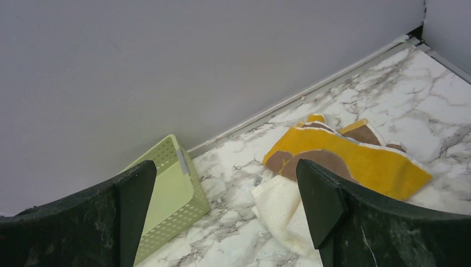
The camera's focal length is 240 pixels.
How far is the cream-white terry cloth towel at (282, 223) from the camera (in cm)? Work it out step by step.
Real span ≈ 12.3 cm
Endpoints: (268, 179), (291, 250)
Span in pixels = √((291 − 268)² + (250 − 179)²) = 75 px
Distance = focal length × real span / span in pixels = 240 × 12.3 / 75 = 39.4 cm
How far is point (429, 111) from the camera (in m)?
0.42
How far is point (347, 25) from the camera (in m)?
0.49
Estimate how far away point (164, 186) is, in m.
0.62
